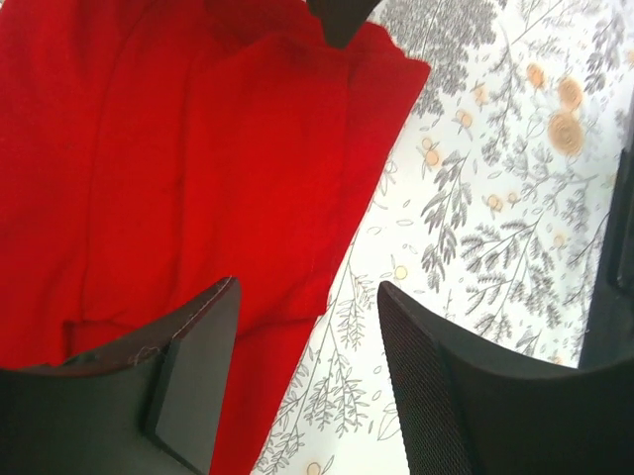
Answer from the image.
Query: Which direction, left or right, aligns the end effector with the red cloth @ (190, 143)?
Result: Left, judging by the image.
